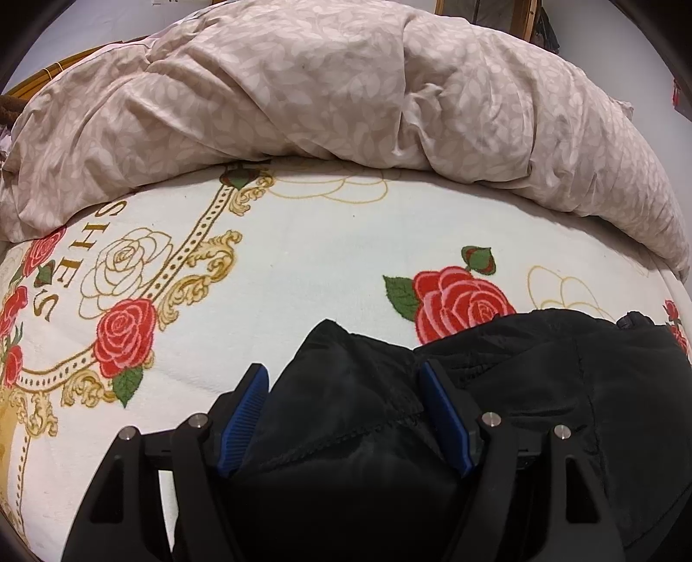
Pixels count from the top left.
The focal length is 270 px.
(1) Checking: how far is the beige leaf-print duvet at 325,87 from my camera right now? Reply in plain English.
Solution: The camera is separated from the beige leaf-print duvet at 325,87 by 187 millimetres.
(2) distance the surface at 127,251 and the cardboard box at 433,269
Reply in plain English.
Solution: I don't see a cardboard box.
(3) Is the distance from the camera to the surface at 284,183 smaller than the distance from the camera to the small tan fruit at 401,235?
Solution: The camera can't see the small tan fruit from here.
